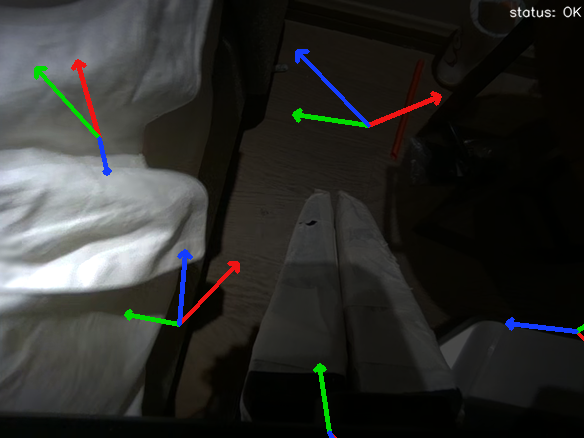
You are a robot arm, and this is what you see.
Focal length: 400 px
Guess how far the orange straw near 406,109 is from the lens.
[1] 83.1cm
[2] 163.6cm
[1] 83.1cm
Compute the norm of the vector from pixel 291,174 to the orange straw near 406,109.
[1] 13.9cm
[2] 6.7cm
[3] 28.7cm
[3] 28.7cm
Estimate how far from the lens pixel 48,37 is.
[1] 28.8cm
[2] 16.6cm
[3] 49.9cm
[2] 16.6cm
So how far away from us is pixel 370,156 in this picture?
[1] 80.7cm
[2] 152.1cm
[1] 80.7cm
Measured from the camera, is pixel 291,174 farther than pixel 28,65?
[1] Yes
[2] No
[1] Yes
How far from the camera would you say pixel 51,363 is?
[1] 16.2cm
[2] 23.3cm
[2] 23.3cm
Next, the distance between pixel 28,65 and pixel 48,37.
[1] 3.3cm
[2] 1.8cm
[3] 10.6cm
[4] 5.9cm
[2] 1.8cm
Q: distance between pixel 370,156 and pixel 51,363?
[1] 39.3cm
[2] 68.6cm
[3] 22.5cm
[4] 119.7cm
[2] 68.6cm
